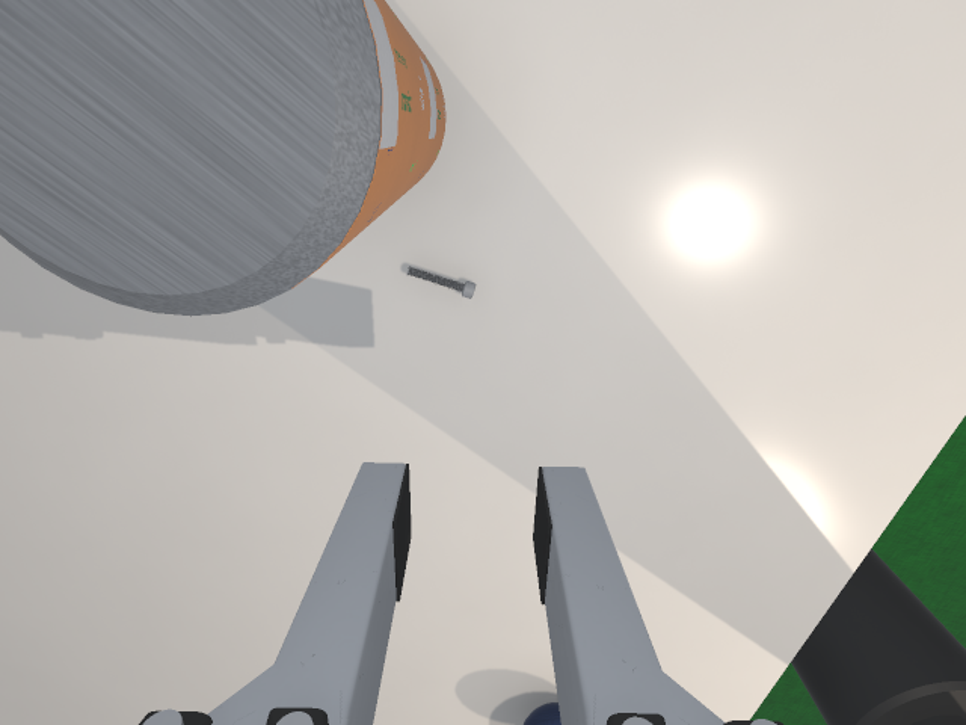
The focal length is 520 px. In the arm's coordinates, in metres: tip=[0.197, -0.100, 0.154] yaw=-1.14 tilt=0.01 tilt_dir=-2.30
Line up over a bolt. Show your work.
Bolt: at (450, 284)
Going straight down, the gripper lands at: (475, 340)
Gap right in the picture ≈ -0.010 m
Gap up in the picture ≈ 0.024 m
Picture right, in the arm's axes = (cos(yaw), sin(yaw)) = (cos(-1.14), sin(-1.14)) = (0.418, -0.909)
Picture up, in the arm's axes = (-sin(yaw), cos(yaw)) = (0.909, 0.418)
Move = gap right × picture right + gap up × picture up = -0.010 × (0.418, -0.909) + 0.024 × (0.909, 0.418) = (0.018, 0.019) m
Target = tip + move = (0.197, -0.100) + (0.018, 0.019) = (0.215, -0.081) m
Length of the move = √(0.018² + 0.019²) = 0.026 m
Lined up before moving (within 0.02 m)? 0.026 ≥ 0.02, so no
